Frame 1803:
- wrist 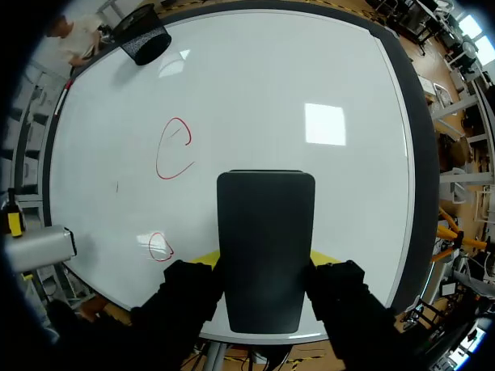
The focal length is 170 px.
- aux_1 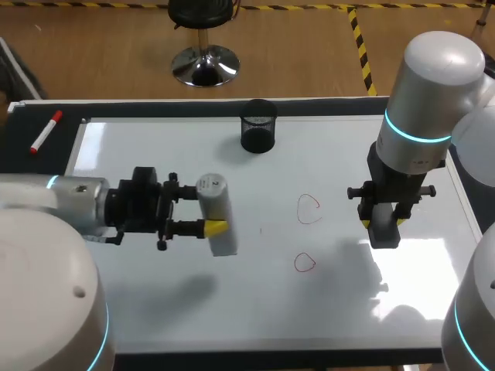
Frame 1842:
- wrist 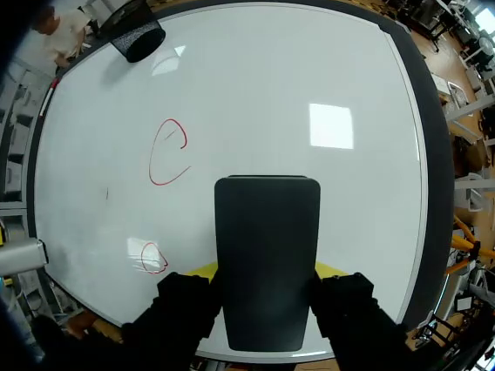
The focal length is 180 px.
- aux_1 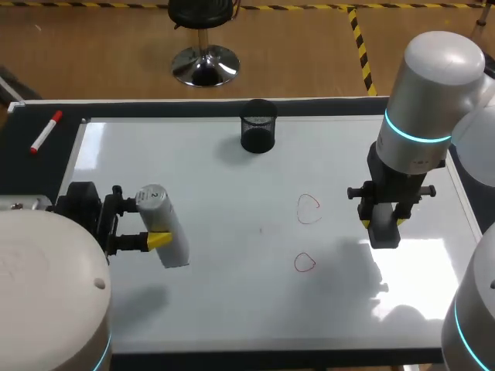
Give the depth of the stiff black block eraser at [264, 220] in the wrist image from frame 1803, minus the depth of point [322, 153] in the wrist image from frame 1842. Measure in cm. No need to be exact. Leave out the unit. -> -10
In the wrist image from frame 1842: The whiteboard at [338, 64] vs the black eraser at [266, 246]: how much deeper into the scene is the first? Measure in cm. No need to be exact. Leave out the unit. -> 10
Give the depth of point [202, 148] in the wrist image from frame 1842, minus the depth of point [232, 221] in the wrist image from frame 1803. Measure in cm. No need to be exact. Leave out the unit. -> 11
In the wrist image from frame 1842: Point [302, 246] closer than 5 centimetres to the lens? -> No
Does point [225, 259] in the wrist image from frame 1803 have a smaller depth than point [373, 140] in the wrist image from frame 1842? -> Yes
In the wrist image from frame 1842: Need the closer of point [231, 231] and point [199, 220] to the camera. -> point [231, 231]
